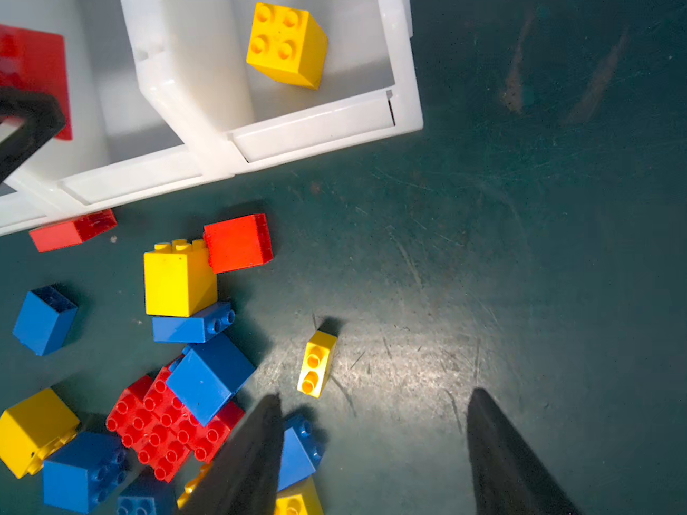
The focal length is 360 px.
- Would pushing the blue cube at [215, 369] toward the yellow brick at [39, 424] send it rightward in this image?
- no
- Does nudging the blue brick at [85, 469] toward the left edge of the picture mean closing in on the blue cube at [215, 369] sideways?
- no
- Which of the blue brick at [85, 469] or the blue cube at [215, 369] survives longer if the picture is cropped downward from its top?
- the blue brick
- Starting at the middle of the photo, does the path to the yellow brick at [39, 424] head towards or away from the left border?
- towards
